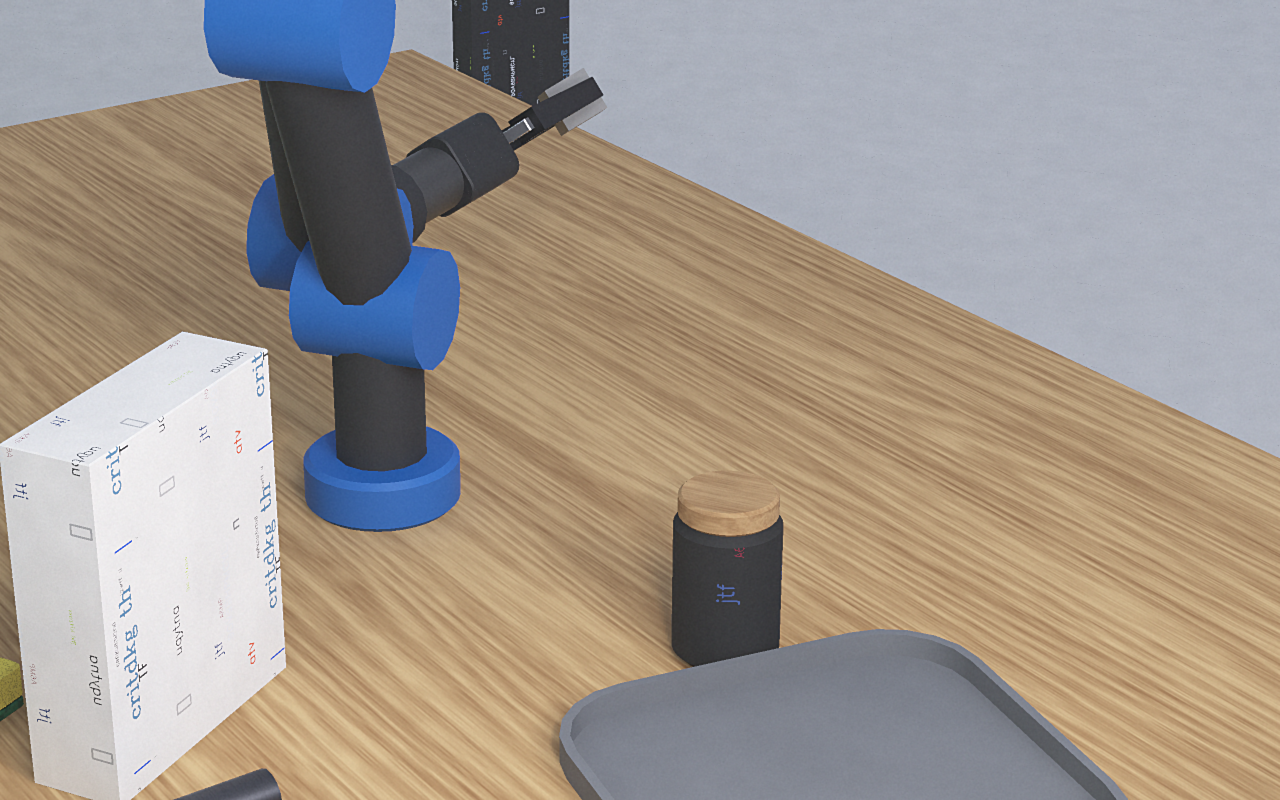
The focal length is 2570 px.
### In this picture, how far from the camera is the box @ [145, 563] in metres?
1.35 m.

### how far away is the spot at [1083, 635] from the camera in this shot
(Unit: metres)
1.54 m.

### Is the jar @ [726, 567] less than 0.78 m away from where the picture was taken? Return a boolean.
False

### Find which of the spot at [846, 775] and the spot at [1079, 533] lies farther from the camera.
The spot at [1079, 533].

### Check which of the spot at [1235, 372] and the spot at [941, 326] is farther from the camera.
The spot at [1235, 372].

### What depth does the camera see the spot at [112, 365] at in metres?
1.90 m.

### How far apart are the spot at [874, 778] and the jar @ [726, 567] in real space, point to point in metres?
0.15 m.

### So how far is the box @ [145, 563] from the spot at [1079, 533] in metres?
0.63 m.

